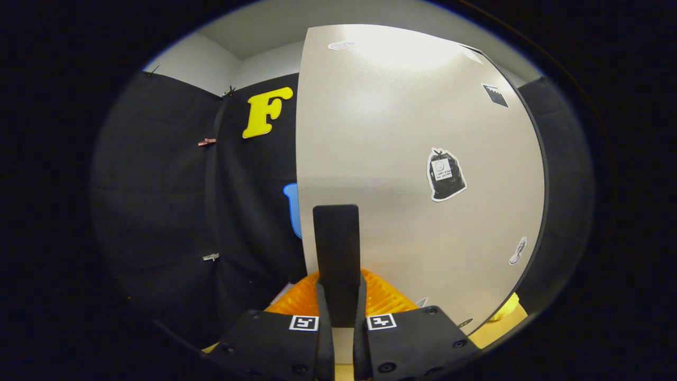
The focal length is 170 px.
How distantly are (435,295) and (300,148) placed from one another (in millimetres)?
262

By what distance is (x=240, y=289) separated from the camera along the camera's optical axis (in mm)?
367

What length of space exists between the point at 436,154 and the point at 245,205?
495 mm

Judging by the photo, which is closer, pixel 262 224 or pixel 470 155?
pixel 470 155

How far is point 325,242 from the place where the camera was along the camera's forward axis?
0.392ft

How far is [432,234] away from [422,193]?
0.175ft

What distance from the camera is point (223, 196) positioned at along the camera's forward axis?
42.6 cm

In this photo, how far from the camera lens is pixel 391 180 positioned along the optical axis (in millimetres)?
160

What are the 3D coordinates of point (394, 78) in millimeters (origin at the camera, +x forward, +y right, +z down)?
(152, 67, -162)

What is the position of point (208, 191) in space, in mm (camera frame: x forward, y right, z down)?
(398, -394, -10)

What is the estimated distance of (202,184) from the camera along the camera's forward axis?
1.222 ft

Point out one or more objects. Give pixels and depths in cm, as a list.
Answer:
- door handle [336,254]: 12.0 cm

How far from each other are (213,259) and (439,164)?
538mm

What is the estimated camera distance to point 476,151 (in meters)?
0.149

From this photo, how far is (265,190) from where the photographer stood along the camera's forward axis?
0.493 metres

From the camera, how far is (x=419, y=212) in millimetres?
160

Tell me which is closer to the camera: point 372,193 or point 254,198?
point 372,193
